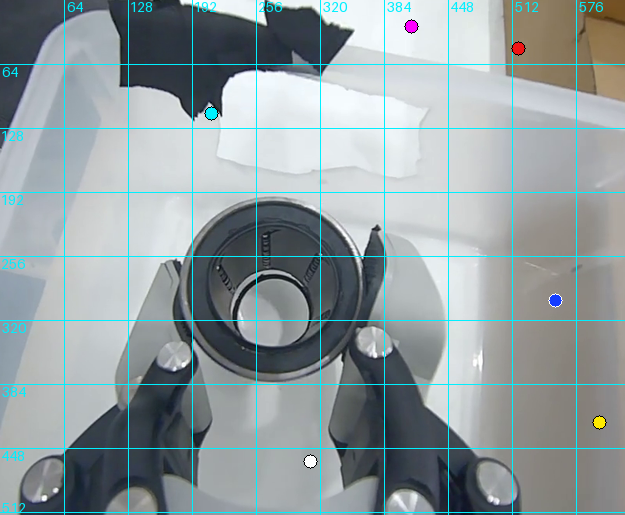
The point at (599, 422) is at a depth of 121 millimetres.
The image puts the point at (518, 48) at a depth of 224 millimetres.
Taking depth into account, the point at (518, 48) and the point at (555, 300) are 162 millimetres apart.
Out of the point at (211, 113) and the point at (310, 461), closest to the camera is the point at (211, 113).
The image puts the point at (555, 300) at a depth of 152 millimetres.
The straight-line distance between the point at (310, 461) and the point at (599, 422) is 113 millimetres.
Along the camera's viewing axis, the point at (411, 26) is 243 millimetres out.
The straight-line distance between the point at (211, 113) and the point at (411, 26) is 183 millimetres.
